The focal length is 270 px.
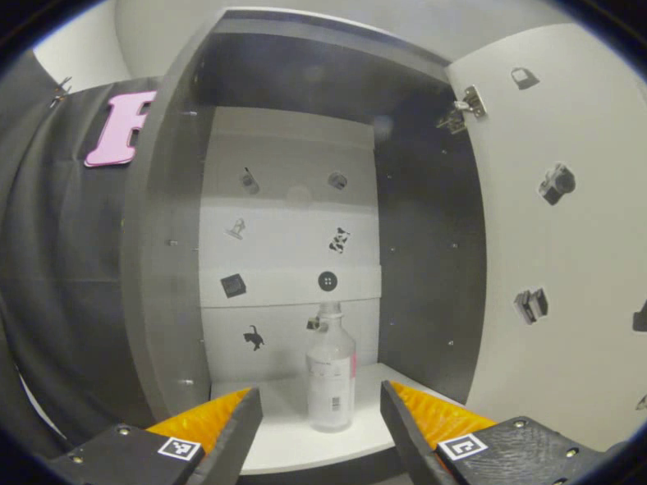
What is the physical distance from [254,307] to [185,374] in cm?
23.6

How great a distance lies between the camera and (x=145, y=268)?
15.6 cm

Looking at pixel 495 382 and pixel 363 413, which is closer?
pixel 495 382

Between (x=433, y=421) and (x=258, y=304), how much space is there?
413 millimetres

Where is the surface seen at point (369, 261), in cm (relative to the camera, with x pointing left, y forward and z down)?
(-9.8, 54.8, 4.5)

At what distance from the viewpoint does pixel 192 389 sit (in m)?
0.241

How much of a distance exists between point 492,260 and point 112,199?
82.9cm

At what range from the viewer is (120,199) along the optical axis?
1.753 feet

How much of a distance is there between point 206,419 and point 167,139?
0.235 metres

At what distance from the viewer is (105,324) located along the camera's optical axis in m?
0.464

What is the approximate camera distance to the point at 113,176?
0.533m

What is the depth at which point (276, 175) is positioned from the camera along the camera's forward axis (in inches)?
19.67

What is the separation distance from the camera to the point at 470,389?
0.943 ft

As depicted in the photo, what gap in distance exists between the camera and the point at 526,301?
231mm

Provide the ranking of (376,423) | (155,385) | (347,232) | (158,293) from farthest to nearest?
(347,232), (376,423), (158,293), (155,385)

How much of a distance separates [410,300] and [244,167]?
0.427 metres

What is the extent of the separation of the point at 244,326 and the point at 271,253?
165mm

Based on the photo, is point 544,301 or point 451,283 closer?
point 544,301

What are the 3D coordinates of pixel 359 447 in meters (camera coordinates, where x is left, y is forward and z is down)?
(-0.046, 0.231, 0.292)

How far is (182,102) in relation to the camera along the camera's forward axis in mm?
199

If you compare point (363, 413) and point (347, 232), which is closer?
point (363, 413)

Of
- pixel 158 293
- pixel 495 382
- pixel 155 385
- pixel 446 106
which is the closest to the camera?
pixel 155 385

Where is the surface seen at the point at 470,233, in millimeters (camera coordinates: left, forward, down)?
(-207, 328, -17)
